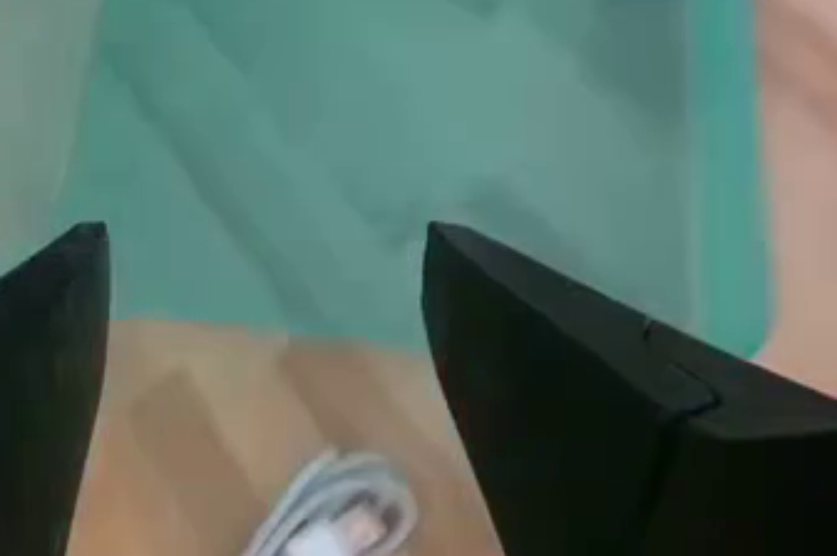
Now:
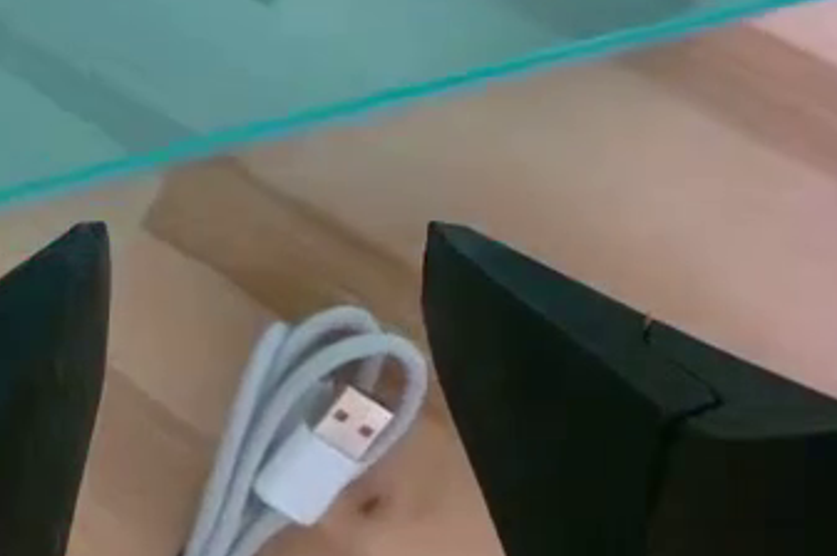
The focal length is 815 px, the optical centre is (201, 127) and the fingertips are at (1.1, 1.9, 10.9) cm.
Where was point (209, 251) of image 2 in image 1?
[308, 396]
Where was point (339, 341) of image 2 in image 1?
[363, 473]
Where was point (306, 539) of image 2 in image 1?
out of view
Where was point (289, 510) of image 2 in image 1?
out of view
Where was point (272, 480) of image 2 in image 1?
[299, 541]
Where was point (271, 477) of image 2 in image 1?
[299, 540]
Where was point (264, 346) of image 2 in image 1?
[317, 462]
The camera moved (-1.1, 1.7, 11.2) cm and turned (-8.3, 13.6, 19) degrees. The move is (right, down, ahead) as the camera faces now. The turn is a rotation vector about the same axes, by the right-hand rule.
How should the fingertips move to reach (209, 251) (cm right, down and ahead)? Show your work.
In image 1: (308, 396)
Lens distortion: small
Without the rotation = (308, 396) rotated by (8.3, -13.6, -19) degrees = (176, 254)
Shift in x = 176 - 209 = -33 px
Pixels from centre = 176 - 201 = -25 px
Depth = (focal length * move right - pixels from centre * move ahead) / shift = (815 * (-1.1) - (-25) * 11.2) / (-33) = (-896.5 - (-280)) / (-33) = -616.5 / (-33) = 18.7 cm
Right of the camera = (x - centre x) * depth / focal length = (209 - 201) * 18.7 / 815 = 0.2 cm
Down from the camera = (y - centre y) * depth / focal length = (251 - 127) * 18.7 / 815 = 2.8 cm
Offset = (right, down, depth) - fingertips = (0.2, 2.8, 18.7) - (1.1, 1.9, 10.9) = (-0.9, 0.9, 7.8) cm
Is that point where the fingertips would close? no
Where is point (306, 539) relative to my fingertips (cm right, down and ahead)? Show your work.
In image 1: out of view, so can't triangulate
Estimated depth ~ 17.1 cm
Right of the camera = (x - centre x) * depth / focal length = (306 - 201) * 17.1 / 815 = 2.2 cm
Down from the camera = (y - centre y) * depth / focal length = (539 - 127) * 17.1 / 815 = 8.6 cm
Offset = (right, down, depth) - fingertips = (2.2, 8.6, 17.1) - (1.1, 1.9, 10.9) = (1.1, 6.7, 6.2) cm
Is that point where the fingertips would close? no
